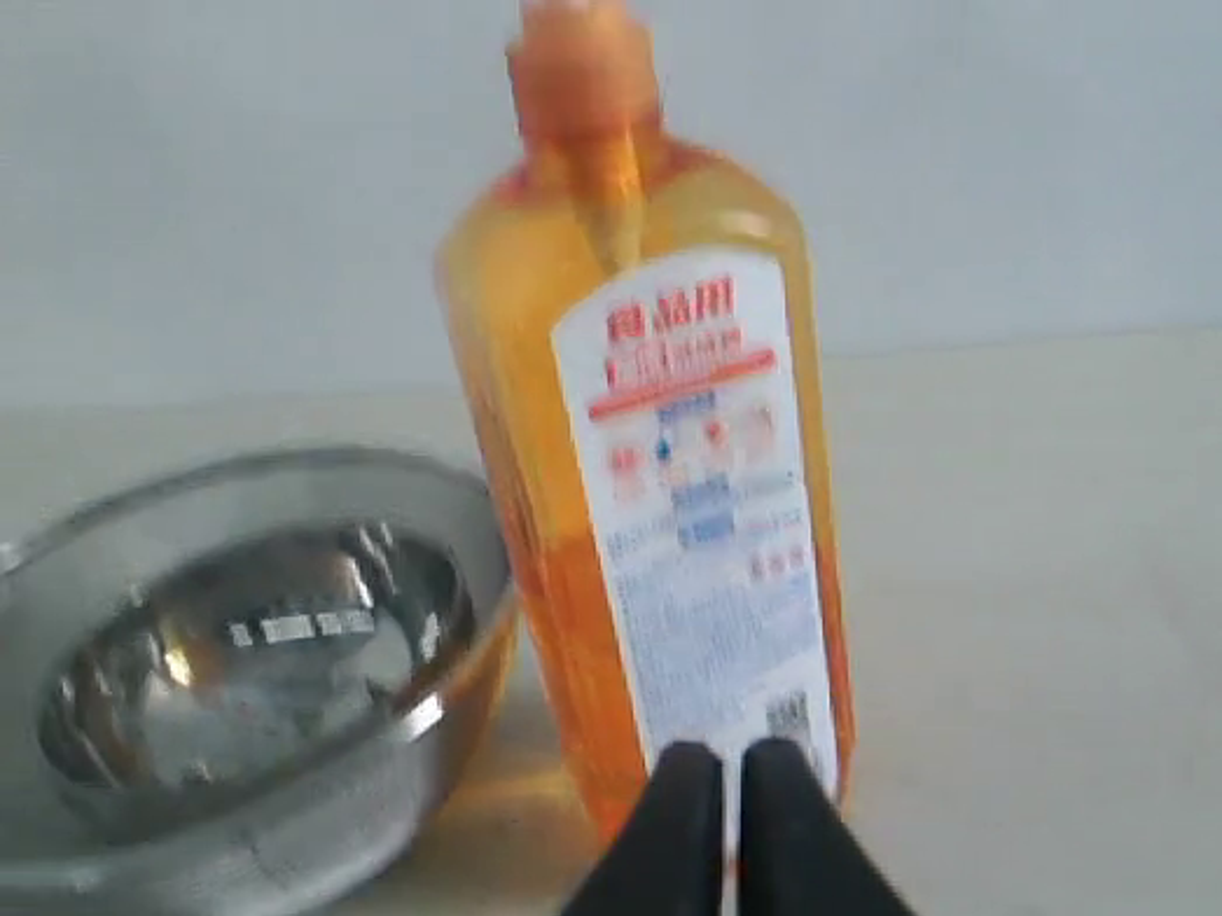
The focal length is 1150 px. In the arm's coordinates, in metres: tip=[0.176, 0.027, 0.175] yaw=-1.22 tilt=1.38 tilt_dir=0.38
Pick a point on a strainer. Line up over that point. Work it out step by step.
Strainer: pixel (237, 681)
Going straight down, the gripper lands: below the picture
Gap right in the picture ≈ -0.201 m
Gap up in the picture ≈ 0.239 m
Picture right, in the arm's axes = (cos(yaw), sin(yaw)) = (cos(-1.22), sin(-1.22)) = (0.344, -0.939)
Picture up, in the arm's axes = (-sin(yaw), cos(yaw)) = (0.939, 0.344)
Move = gap right * picture right + gap up * picture up = -0.201 * (0.344, -0.939) + 0.239 * (0.939, 0.344) = (0.155, 0.271) m
Goal = tip + move = (0.176, 0.027) + (0.155, 0.271) = (0.331, 0.298) m
Length of the move = sqrt(0.155^2 + 0.271^2) = 0.312 m
Lined up before the move (within 0.02 m)? 0.312 >= 0.02, so no
